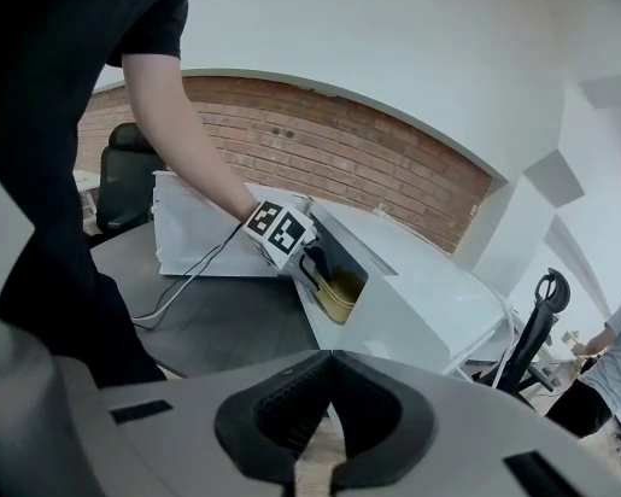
The camera sees pixel (463, 302) at a depth of 6 in.
In this image, the depth of pixel (236, 103) is roughly 30 in.
From where the picture was taken, pixel (305, 99) is about 29 in away.
